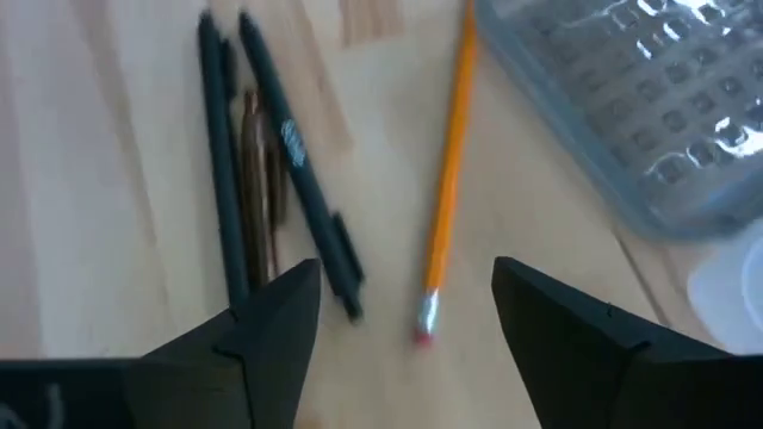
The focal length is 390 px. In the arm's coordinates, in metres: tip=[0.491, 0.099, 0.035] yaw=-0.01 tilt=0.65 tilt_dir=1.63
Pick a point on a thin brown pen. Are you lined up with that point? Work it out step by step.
Thin brown pen: at (258, 155)
Spot straight below the gripper: (414, 294)
Gap right in the image ≈ -0.064 m
Gap up in the image ≈ 0.057 m
Image right, in the arm's axes = (cos(yaw), sin(yaw)) = (cos(-0.01), sin(-0.01)) = (1.000, -0.010)
Image up, in the arm's axes = (-sin(yaw), cos(yaw)) = (0.010, 1.000)
Move = gap right × image right + gap up × image up = -0.064 × (1.000, -0.010) + 0.057 × (0.010, 1.000) = (-0.063, 0.058) m
Goal = tip + move = (0.491, 0.099) + (-0.063, 0.058) = (0.428, 0.157) m
Distance to move = √((-0.063)² + 0.058²) = 0.086 m
Lined up (within 0.02 m)? 0.086 ≥ 0.02, so no
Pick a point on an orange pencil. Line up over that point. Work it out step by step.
Orange pencil: at (445, 179)
Spot straight below the gripper: (414, 294)
Gap right in the image ≈ 0.015 m
Gap up in the image ≈ 0.048 m
Image right, in the arm's axes = (cos(yaw), sin(yaw)) = (cos(-0.01), sin(-0.01)) = (1.000, -0.010)
Image up, in the arm's axes = (-sin(yaw), cos(yaw)) = (0.010, 1.000)
Move = gap right × image right + gap up × image up = 0.015 × (1.000, -0.010) + 0.048 × (0.010, 1.000) = (0.015, 0.048) m
Goal = tip + move = (0.491, 0.099) + (0.015, 0.048) = (0.506, 0.147) m
Distance to move = √(0.015² + 0.048²) = 0.050 m
Lined up before the move (within 0.02 m)? 0.050 ≥ 0.02, so no
